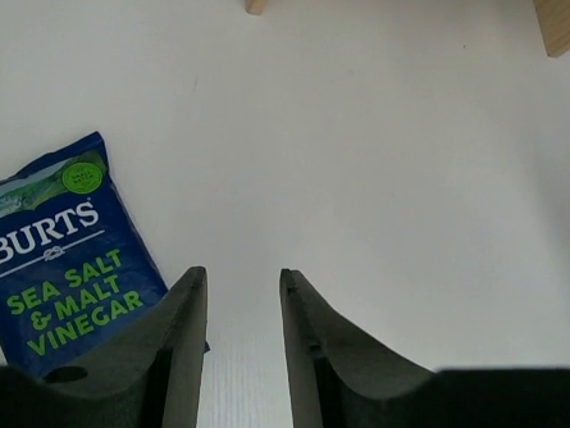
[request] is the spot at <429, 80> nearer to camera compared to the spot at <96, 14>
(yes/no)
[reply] No
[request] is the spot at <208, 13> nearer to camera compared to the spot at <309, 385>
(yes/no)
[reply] No
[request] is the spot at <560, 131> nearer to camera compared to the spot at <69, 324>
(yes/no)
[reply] No
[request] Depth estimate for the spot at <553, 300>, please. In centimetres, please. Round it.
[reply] About 53 cm
